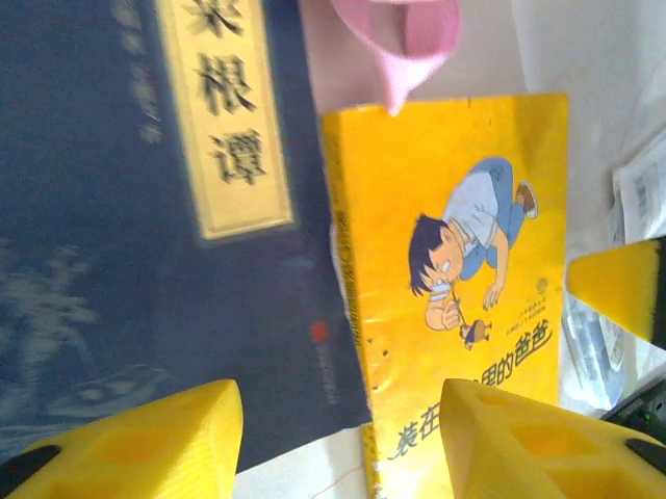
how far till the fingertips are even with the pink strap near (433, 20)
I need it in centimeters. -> 11.7 cm
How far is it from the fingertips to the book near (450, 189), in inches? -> 4.9 in
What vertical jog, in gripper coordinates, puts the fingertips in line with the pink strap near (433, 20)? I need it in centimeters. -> Up by 8.4 cm
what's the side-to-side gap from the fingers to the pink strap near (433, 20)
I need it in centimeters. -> Right by 3.8 cm
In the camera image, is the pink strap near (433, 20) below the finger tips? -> No
